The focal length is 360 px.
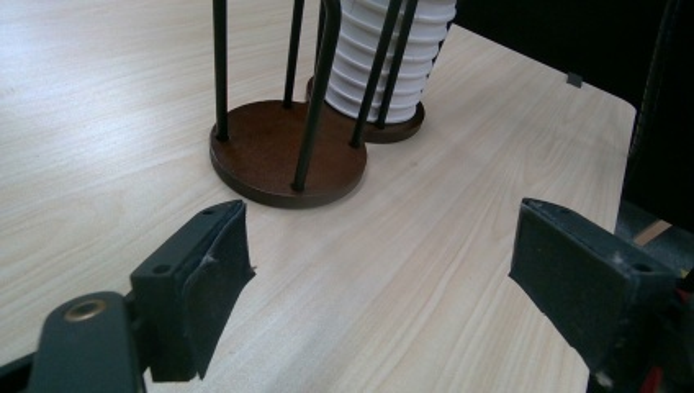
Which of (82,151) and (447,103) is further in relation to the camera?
(447,103)

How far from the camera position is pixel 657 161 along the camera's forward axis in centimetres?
122.6

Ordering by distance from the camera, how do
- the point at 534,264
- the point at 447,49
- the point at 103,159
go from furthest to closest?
the point at 447,49
the point at 103,159
the point at 534,264

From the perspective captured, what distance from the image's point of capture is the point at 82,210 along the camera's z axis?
0.616 feet

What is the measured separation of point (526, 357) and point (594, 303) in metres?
0.135

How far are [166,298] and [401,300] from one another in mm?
148

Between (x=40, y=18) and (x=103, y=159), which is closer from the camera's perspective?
(x=103, y=159)

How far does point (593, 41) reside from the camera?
3.358 feet

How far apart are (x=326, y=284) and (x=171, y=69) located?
237 mm

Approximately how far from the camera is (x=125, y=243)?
0.180 meters

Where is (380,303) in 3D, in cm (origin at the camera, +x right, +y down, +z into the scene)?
(1.7, 5.6, 18.7)

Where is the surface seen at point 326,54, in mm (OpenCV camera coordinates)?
(-9, -61, 153)

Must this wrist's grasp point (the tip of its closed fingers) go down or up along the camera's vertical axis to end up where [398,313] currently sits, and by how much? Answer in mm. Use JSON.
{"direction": "down", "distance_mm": 54}

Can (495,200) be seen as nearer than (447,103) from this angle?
Yes

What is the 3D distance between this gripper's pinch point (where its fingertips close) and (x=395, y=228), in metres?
0.117

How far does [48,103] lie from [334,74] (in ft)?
0.653

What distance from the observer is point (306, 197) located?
216 mm

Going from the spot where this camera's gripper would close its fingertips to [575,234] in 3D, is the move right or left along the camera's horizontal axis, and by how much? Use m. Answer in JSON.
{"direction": "right", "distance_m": 0.039}

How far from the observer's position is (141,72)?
289 mm

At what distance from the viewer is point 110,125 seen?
238 mm

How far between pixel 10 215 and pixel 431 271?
22.4 cm

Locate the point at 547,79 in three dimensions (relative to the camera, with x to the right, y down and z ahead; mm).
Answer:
(281, -165, 496)

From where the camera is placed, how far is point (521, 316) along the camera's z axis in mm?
200

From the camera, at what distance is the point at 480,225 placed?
0.248m

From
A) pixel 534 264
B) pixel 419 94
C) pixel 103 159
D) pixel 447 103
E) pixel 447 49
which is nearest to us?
pixel 534 264

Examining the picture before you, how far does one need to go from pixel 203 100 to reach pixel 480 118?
264 millimetres

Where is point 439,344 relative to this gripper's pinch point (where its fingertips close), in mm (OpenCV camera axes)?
(37, 67, 64)
